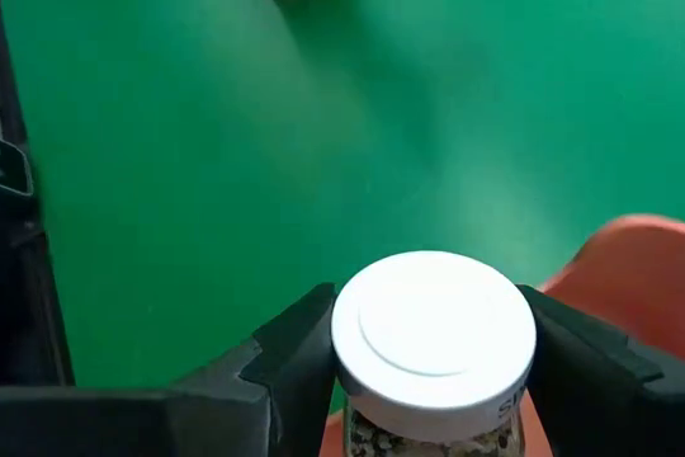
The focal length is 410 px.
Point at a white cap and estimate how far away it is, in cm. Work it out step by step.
Position in the image: (434, 331)
Opposite edges: (334, 346), (534, 346)
Size in pixels = 534 - 334 = 200 px
True size ≈ 4.0 cm
Distance from the camera = focal length * true size / size in pixels = 410 * 4.0 / 200 = 8.2 cm
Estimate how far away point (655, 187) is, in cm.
22.0
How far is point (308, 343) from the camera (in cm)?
7.6
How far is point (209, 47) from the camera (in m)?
0.310
